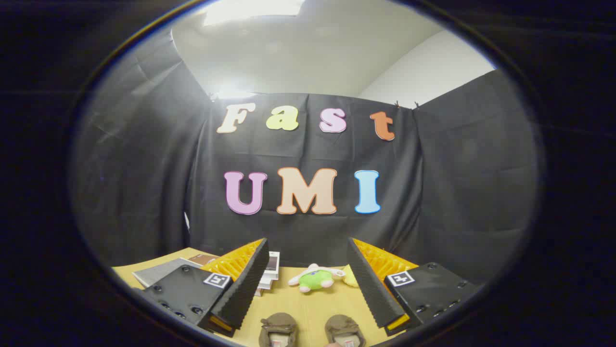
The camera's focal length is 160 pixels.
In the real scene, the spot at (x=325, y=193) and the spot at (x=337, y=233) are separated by 29.7 cm, point to point.
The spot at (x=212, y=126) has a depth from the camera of 107.7 cm.
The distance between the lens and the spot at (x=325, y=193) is 98.1 cm.
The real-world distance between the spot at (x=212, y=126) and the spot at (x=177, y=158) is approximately 45.1 cm.
